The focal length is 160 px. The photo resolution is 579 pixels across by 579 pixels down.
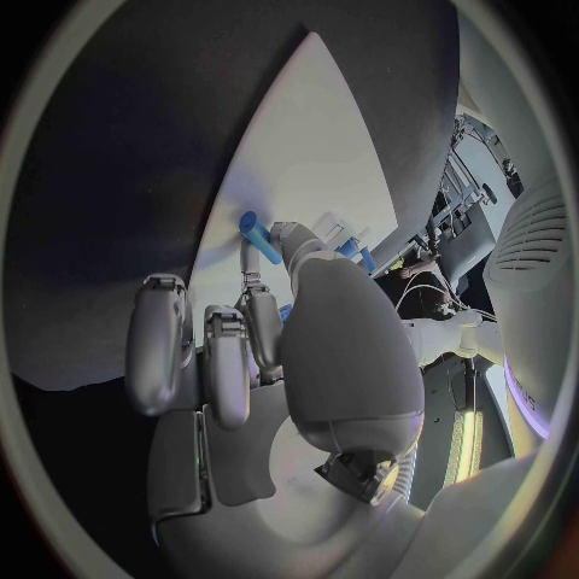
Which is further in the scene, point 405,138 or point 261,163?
point 405,138

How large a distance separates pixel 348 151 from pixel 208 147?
9.6 cm

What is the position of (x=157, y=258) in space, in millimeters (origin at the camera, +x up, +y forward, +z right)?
(18, 95, -93)

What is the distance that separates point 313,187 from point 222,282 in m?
0.12

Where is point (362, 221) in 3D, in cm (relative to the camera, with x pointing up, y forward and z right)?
(7.6, 20.5, 10.8)

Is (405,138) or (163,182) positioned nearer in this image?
(163,182)

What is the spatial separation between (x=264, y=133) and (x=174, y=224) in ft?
0.23

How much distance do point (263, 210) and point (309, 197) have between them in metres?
0.04

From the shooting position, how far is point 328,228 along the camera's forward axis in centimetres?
15.8

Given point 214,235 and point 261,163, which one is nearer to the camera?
point 261,163

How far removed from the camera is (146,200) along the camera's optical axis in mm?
63

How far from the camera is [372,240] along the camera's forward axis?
0.29 meters

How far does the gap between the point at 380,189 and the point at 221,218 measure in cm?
17.8

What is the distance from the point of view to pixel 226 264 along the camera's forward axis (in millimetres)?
142

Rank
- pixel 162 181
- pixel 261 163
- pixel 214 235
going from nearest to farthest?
1. pixel 162 181
2. pixel 261 163
3. pixel 214 235

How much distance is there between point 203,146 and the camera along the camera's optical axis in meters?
0.06

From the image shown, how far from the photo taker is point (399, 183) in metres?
0.17

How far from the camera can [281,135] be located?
0.07 meters

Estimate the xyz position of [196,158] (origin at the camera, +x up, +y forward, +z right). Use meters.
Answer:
(0.052, 0.063, -0.044)

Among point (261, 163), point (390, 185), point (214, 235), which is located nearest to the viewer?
point (261, 163)

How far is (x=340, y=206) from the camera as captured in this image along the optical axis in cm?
15.5

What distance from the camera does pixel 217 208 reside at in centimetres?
9.1
